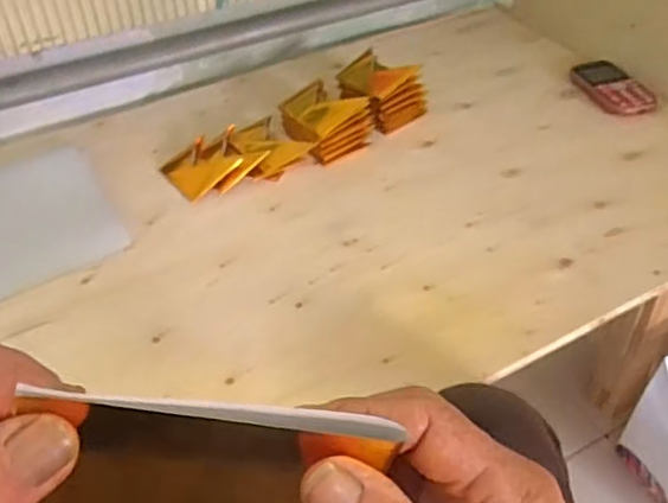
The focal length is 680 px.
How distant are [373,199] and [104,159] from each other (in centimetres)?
36.1

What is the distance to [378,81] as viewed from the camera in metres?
0.914

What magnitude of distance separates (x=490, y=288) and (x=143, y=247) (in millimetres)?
380

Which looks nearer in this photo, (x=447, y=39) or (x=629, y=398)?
(x=629, y=398)

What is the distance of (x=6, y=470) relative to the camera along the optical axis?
6.64 inches

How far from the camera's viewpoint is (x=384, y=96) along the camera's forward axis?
0.887m

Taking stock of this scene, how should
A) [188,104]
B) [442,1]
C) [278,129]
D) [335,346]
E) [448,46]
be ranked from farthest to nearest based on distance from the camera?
[442,1] → [448,46] → [188,104] → [278,129] → [335,346]

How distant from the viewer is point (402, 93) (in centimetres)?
89.7

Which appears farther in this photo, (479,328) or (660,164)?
(660,164)

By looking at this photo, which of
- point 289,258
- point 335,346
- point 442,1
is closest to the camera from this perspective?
point 335,346

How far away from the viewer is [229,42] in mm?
1021

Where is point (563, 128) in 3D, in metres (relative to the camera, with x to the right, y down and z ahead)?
(0.308, -0.165, 0.917)

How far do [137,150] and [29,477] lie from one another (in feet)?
2.562

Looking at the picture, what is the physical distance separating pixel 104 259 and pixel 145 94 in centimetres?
38.7

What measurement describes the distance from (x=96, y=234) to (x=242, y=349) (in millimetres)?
248

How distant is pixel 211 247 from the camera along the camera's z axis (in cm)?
75.2

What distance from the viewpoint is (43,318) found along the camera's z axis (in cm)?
67.4

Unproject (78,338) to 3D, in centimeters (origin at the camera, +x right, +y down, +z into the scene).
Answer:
(-24.2, 8.3, 64.7)

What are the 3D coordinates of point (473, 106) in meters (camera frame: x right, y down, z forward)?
(0.198, -0.207, 0.972)

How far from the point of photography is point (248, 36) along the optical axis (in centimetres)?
103.2

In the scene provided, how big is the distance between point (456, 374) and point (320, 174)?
330 millimetres

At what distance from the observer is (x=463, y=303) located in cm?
67.5

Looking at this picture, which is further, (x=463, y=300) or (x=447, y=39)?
(x=447, y=39)
